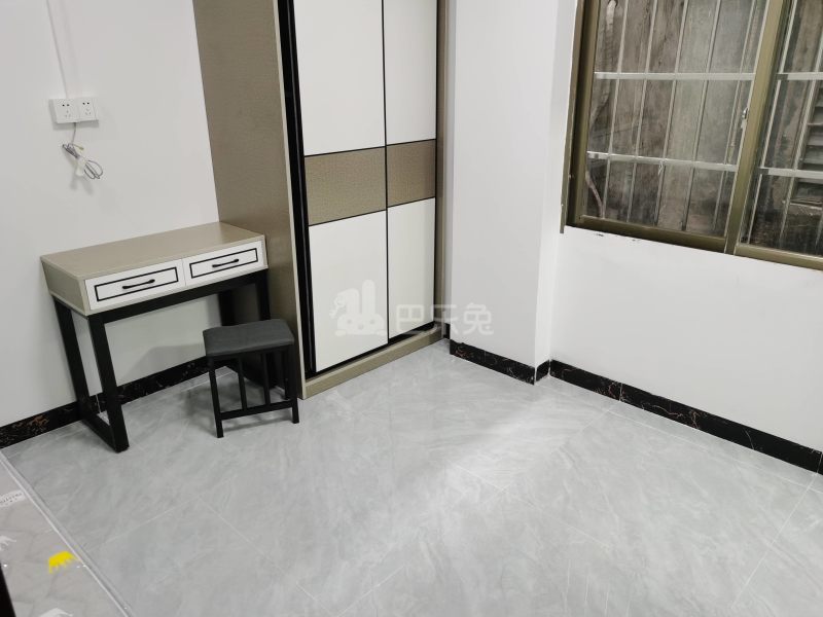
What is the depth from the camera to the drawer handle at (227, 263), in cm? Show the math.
Edge pixels: (211, 266), (239, 260)
Real size parallel to the image plane ≈ 12.3 cm
Apparent size = √((239 − 211)² + (266 − 260)²) = 29 px
Focal length ≈ 640 px
Distance = focal length × real size ÷ apparent size = 640 × 12.3 ÷ 29 = 271.4 cm
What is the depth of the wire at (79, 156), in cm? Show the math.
Edge pixels: (72, 126), (101, 177)
Real size parallel to the image plane ≈ 23.6 cm
Apparent size = √((101 − 72)² + (177 − 126)²) = 59 px
Distance = focal length × real size ÷ apparent size = 640 × 23.6 ÷ 59 = 256.0 cm
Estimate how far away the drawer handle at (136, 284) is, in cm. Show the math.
Edge pixels: (121, 288), (155, 280)
Real size parallel to the image plane ≈ 13.7 cm
Apparent size = √((155 − 121)² + (288 − 280)²) = 35 px
Distance = focal length × real size ÷ apparent size = 640 × 13.7 ÷ 35 = 250.5 cm
